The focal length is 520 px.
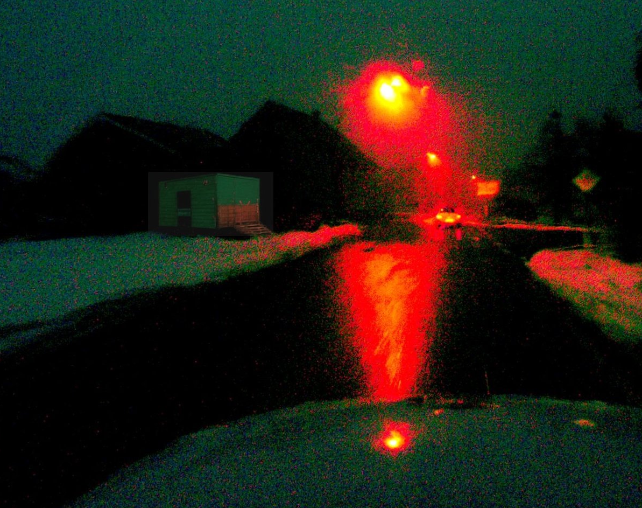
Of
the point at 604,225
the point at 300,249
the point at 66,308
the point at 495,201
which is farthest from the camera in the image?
the point at 495,201

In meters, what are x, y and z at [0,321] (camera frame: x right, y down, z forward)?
(-4.10, 0.83, 8.42)

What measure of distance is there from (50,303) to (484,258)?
201ft

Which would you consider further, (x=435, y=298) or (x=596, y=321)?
(x=435, y=298)

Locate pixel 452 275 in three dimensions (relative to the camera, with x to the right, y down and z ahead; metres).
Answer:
(2.83, 0.45, 10.75)

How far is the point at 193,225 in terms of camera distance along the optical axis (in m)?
27.8

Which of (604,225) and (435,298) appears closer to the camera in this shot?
(435,298)

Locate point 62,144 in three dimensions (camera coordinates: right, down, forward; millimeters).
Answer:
(-15395, -7028, 37010)

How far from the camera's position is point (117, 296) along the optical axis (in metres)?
9.54

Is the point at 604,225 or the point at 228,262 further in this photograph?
the point at 228,262

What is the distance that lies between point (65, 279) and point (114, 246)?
29.3ft

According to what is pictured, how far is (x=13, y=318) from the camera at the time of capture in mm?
8603

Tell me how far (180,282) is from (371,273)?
377 centimetres

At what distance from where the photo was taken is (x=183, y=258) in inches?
640

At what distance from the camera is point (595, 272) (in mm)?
9191

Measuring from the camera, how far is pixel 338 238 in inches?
883

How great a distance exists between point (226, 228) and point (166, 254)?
22.9 feet

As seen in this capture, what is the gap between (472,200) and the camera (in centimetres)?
6515

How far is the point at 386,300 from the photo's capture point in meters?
8.31

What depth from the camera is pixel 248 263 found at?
564 inches

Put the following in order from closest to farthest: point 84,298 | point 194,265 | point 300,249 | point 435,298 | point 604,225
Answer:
point 435,298, point 84,298, point 604,225, point 194,265, point 300,249

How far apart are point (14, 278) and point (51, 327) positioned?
23.1 ft

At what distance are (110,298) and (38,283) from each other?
4.59m
